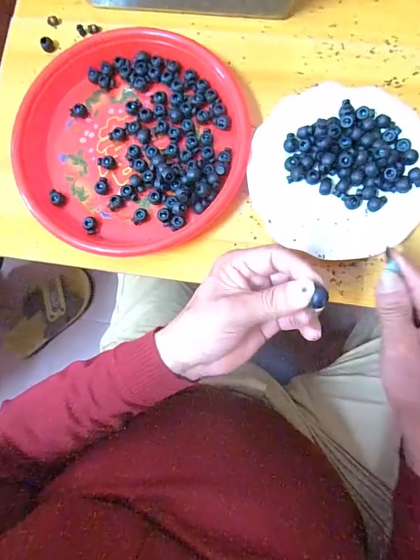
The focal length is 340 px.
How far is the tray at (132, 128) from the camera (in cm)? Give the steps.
Opposite edges: (11, 141), (251, 141)
Physical span ≈ 26.8 cm
Span in the image = 251 − 11 = 240 px
Distance from the camera = focal length × physical span / span in the image = 340 × 26.8 / 240 = 38.0 cm
